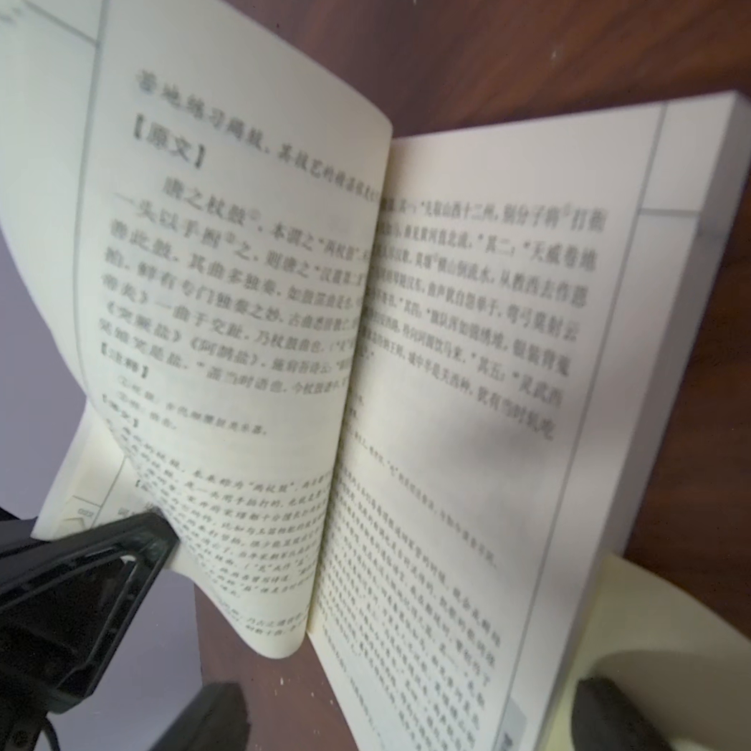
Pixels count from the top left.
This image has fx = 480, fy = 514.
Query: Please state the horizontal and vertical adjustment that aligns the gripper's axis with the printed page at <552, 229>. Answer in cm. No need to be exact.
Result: You'd move 3 centimeters right and 8 centimeters up.
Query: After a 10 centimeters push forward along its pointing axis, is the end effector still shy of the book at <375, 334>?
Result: no
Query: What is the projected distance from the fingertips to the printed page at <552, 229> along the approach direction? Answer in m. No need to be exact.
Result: It's 0.03 meters.
